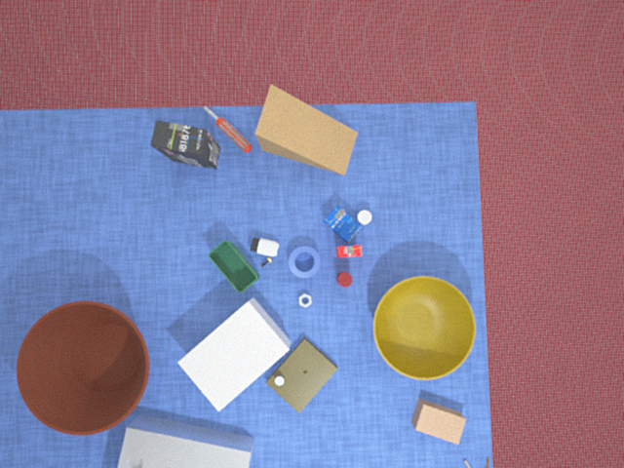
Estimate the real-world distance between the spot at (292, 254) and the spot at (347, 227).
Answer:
98 mm
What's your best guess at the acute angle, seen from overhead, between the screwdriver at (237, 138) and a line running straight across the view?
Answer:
44 deg
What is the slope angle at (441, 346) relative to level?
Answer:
47 deg
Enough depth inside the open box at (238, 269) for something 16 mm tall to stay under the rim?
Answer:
yes
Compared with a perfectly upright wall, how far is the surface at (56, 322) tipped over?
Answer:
28 deg
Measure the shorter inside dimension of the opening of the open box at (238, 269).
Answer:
35 mm
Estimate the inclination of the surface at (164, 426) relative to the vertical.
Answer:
0 deg
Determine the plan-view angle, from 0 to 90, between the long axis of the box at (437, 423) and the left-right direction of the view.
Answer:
19 deg
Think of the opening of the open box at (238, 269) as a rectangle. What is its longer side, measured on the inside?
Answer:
77 mm
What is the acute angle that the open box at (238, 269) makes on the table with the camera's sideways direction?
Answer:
50 deg
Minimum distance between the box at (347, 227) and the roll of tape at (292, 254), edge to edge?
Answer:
44 mm
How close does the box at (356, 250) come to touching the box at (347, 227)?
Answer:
5 mm
